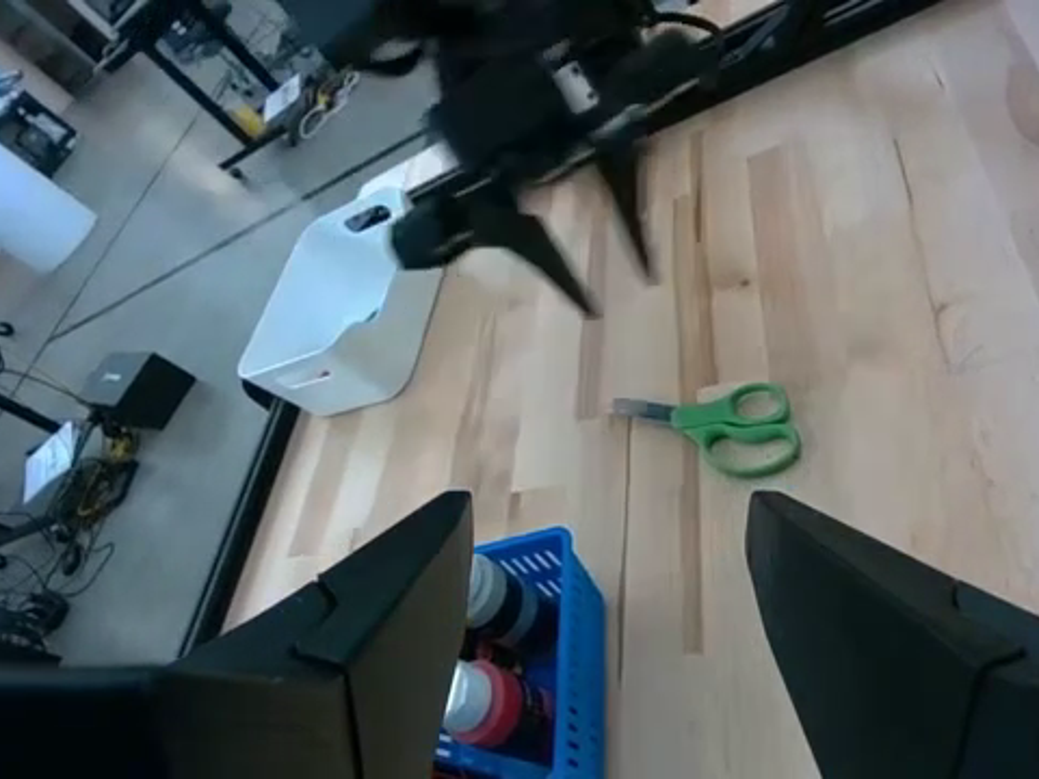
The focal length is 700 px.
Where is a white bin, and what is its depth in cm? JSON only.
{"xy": [334, 347], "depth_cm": 54.5}
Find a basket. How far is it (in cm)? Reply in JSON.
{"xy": [535, 555], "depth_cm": 36.0}
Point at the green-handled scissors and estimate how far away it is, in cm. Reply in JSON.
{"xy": [713, 423], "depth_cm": 39.6}
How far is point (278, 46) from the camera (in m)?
4.741
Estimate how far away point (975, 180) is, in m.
0.394
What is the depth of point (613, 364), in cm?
47.5
